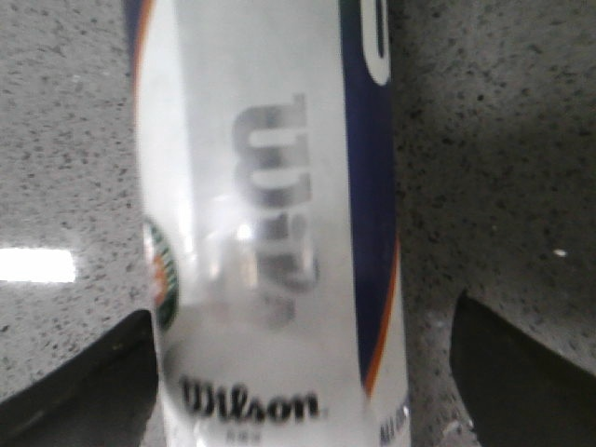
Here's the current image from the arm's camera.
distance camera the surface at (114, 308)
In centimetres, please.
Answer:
21.0
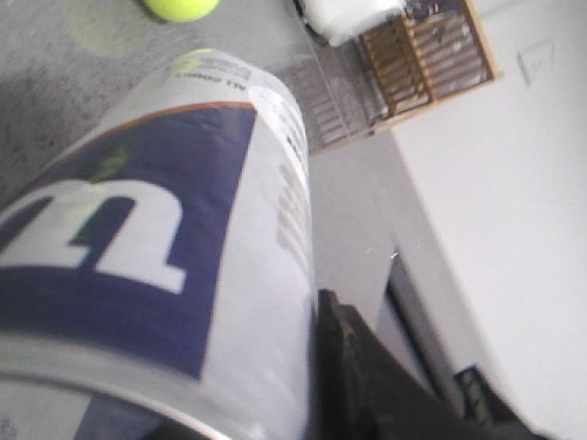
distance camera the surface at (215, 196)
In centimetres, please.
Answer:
10.9
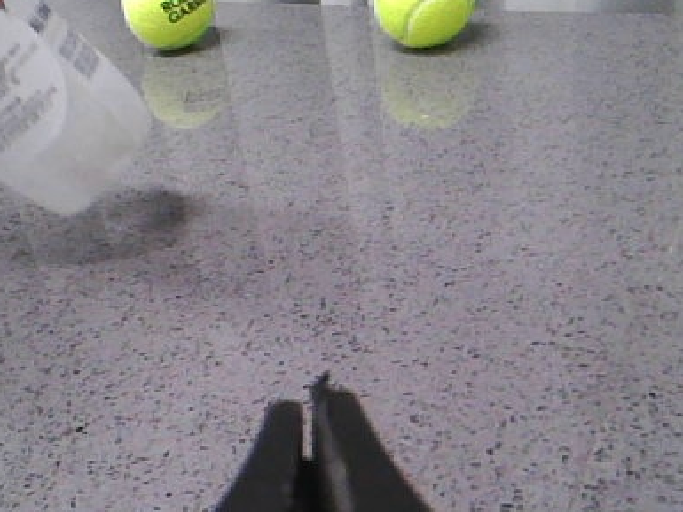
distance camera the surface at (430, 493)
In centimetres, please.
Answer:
27.2
